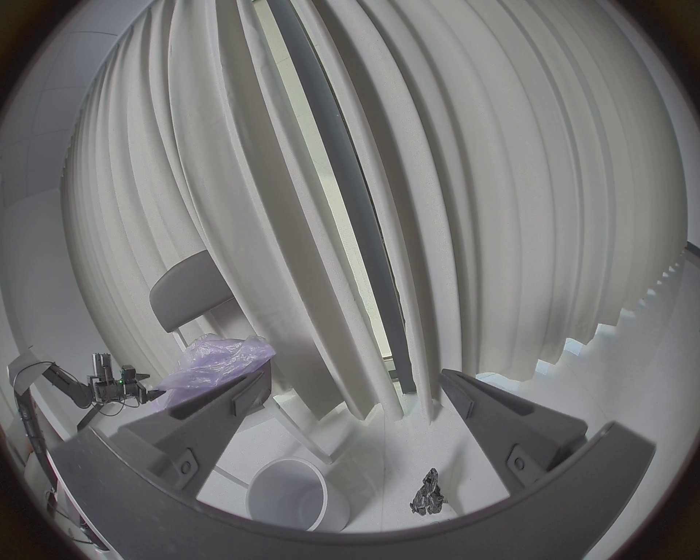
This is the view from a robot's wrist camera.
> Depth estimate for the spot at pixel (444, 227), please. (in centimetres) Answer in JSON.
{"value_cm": 33.1}
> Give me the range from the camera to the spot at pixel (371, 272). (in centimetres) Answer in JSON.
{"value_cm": 53.7}
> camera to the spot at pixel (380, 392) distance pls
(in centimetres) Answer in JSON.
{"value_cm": 52.5}
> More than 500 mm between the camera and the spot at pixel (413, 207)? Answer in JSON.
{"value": false}
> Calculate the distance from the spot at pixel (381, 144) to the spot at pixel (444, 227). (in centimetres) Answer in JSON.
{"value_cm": 21.3}
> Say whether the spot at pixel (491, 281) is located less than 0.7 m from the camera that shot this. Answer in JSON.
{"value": true}
